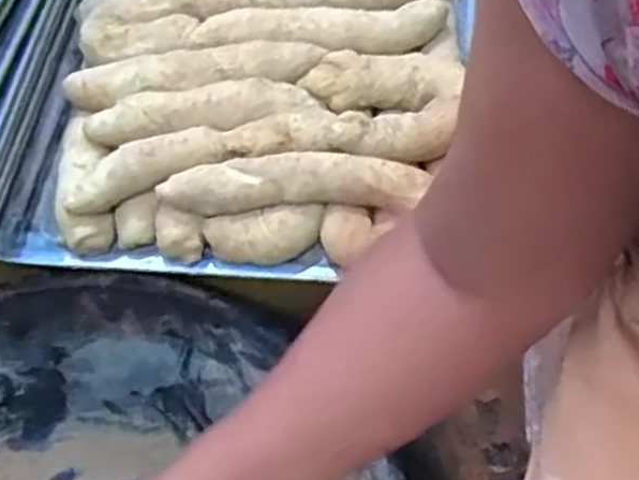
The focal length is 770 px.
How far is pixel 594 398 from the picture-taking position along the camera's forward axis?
0.351 metres

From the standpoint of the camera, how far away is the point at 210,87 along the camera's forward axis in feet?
1.729

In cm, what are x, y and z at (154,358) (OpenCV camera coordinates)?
(-15.4, 11.1, 72.8)

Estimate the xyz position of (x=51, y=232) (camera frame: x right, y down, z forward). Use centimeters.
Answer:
(-18.6, -0.5, 54.4)

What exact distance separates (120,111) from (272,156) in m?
0.108

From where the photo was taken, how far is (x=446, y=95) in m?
0.501

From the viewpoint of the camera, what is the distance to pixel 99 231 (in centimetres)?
50.7

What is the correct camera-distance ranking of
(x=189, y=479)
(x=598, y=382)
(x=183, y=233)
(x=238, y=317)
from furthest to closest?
1. (x=238, y=317)
2. (x=183, y=233)
3. (x=189, y=479)
4. (x=598, y=382)

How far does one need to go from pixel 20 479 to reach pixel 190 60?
453mm

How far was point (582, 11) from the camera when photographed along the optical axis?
0.202 metres

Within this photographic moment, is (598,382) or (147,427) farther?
(147,427)

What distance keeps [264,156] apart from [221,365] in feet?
0.881

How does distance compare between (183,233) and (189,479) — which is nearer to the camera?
(189,479)

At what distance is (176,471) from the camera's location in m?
0.423

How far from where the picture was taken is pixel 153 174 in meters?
0.501

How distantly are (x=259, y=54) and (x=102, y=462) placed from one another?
43.5cm

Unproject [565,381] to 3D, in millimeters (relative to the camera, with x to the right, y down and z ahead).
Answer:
(123, 70, 377)

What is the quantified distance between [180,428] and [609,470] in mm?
528

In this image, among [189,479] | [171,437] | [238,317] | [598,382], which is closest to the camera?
[598,382]

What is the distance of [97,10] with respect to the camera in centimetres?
57.9

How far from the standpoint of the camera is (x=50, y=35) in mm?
577

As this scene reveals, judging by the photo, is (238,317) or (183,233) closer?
(183,233)

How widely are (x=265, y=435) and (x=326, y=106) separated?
9.08 inches
